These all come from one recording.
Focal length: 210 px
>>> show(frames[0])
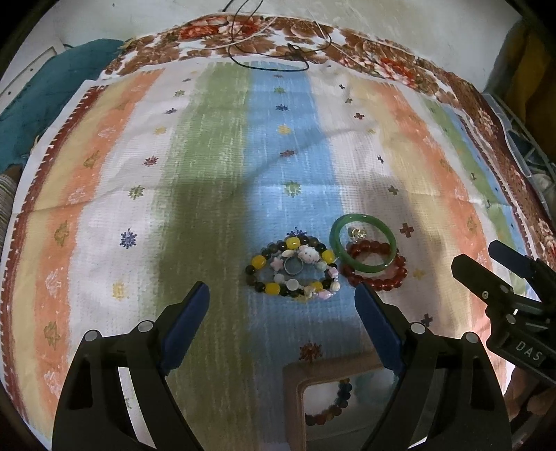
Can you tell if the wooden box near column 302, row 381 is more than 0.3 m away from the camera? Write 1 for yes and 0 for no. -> 0
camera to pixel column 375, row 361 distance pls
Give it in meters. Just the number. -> 0.125
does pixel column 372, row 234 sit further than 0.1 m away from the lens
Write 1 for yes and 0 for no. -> 1
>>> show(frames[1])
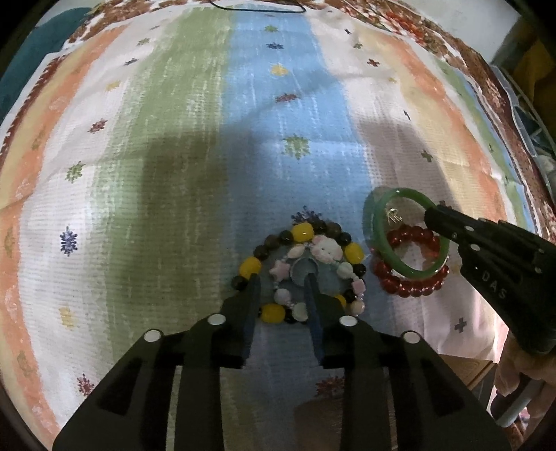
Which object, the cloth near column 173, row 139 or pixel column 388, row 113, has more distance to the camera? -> pixel column 388, row 113
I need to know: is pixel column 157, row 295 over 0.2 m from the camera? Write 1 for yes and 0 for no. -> 0
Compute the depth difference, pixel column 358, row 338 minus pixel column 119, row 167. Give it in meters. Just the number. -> -0.059
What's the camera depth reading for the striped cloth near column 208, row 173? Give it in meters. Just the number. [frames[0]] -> 0.240
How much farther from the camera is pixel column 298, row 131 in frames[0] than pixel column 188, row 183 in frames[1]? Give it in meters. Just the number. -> 0.159
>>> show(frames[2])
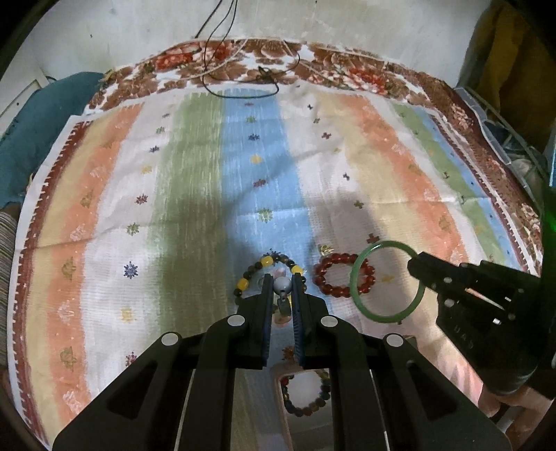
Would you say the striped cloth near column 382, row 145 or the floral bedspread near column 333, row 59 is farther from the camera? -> floral bedspread
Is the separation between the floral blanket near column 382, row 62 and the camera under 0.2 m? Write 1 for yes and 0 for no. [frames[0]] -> 0
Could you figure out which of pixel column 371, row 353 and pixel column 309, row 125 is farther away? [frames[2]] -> pixel column 309, row 125
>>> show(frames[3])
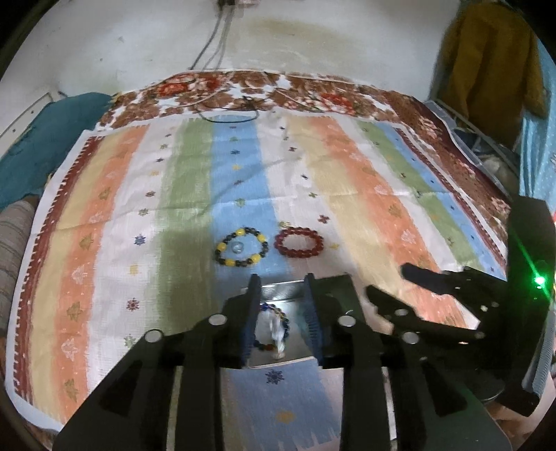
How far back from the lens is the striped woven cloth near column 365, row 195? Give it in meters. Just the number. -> 0.444
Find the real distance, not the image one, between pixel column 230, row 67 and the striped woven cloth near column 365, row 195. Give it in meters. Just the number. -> 0.785
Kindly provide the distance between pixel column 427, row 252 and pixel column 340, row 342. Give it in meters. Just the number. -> 0.420
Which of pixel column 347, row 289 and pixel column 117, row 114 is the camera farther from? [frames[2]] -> pixel column 117, row 114
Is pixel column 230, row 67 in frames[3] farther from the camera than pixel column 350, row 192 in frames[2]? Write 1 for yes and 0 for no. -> 1
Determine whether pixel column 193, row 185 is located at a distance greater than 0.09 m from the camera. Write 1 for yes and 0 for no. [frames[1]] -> 1
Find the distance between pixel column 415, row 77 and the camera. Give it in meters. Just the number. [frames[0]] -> 0.497
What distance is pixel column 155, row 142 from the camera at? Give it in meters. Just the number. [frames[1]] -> 0.135
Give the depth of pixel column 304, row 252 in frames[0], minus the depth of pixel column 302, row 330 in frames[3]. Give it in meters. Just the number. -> -0.052
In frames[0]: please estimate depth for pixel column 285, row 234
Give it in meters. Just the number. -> 0.221
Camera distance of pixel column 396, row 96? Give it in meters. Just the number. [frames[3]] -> 0.849
